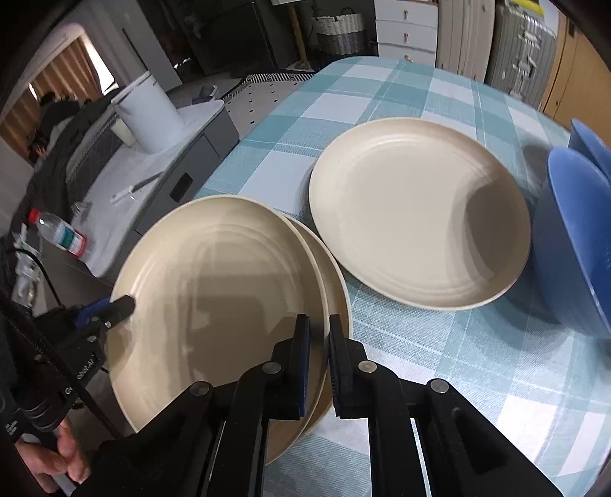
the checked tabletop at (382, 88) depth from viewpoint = 27.0 cm.
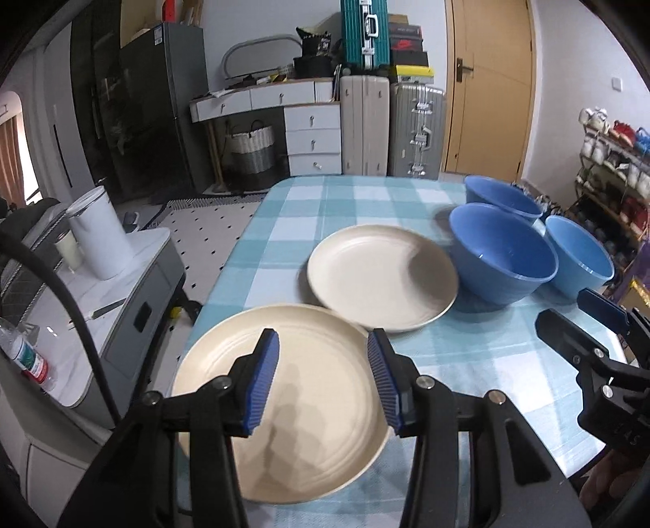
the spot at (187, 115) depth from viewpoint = 133.1 cm.
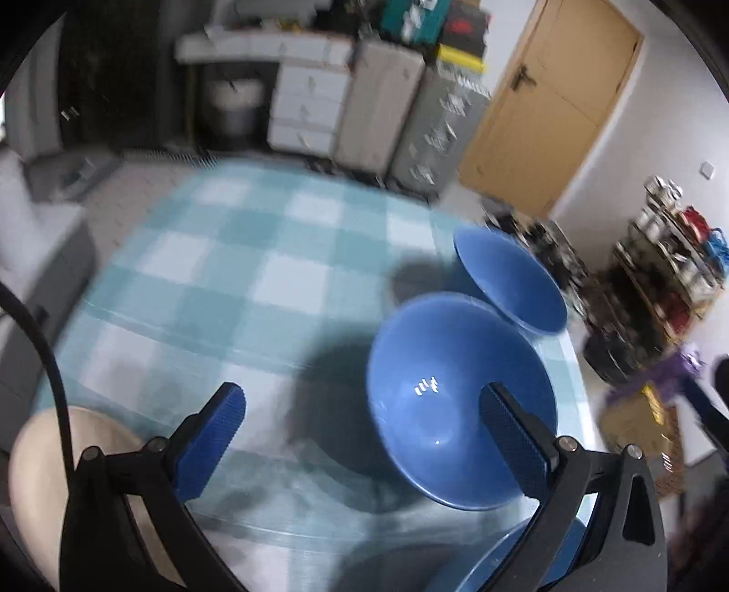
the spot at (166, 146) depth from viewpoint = 122.1 cm.
